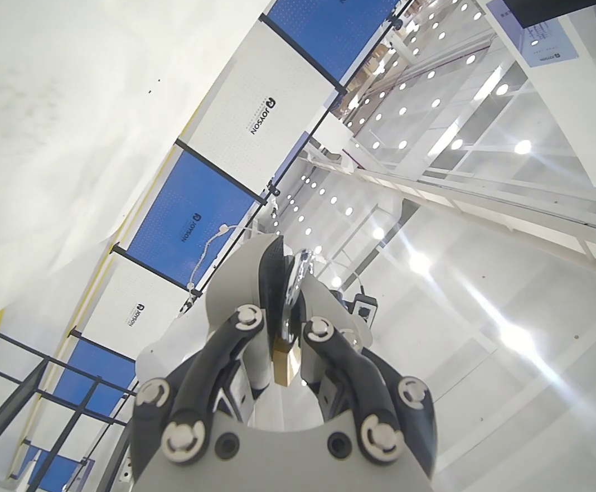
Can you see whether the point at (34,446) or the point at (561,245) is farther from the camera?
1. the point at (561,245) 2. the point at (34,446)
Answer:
1
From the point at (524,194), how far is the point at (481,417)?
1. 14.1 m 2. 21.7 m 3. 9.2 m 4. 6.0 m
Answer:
4
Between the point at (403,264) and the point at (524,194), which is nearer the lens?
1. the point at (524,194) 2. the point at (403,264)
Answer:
1
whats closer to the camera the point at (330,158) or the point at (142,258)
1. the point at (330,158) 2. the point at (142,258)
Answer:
2
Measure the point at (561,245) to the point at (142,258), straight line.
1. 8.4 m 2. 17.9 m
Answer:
1
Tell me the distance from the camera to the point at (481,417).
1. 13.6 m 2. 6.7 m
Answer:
2
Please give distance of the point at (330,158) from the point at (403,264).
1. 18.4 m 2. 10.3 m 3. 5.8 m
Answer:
3
